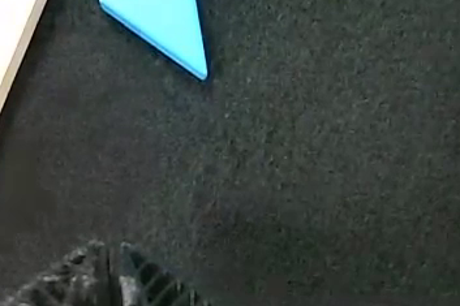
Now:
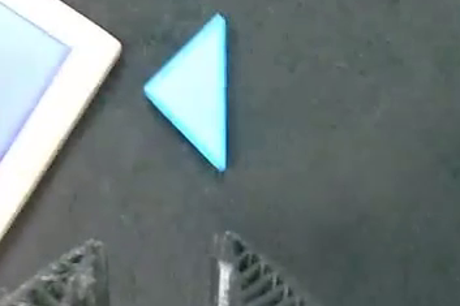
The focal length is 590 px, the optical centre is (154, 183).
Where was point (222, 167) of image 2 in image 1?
[205, 77]
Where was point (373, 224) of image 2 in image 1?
[406, 115]
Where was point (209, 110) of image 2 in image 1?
[178, 9]
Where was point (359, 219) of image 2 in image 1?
[387, 112]
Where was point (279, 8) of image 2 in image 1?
out of view
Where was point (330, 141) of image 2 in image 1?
[336, 23]
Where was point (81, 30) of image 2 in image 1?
out of view
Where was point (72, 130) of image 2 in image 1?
[23, 66]
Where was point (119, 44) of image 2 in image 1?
out of view
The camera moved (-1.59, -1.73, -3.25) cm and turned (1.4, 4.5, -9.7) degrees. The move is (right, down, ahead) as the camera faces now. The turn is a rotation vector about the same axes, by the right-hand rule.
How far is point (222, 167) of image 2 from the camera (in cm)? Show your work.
Match in image 1: (205, 77)
Lens distortion: small
With the camera's turn undone = (205, 77) rotated by (-1.4, -4.5, 9.7) degrees = (174, 98)
Shift in y = 98 − 167 = -69 px
Pixels from centre = 98 − 183 = -85 px
Depth = (focal length × move down − pixels from centre × move ahead) / shift = (590 × (-1.73) − (-85) × (-3.25)) / (-69) = (-1020.7 − 276.25) / (-69) = -1296.95 / (-69) = 18.8 cm
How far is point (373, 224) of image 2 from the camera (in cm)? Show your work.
Match in image 1: (406, 115)
Lens distortion: small
With the camera's turn undone = (406, 115) rotated by (-1.4, -4.5, 9.7) degrees = (359, 170)
Shift in y = 170 − 224 = -54 px
Pixels from centre = 170 − 183 = -13 px
Depth = (focal length × move down − pixels from centre × move ahead) / shift = (590 × (-1.73) − (-13) × (-3.25)) / (-54) = (-1020.7 − 42.25) / (-54) = -1062.95 / (-54) = 19.7 cm
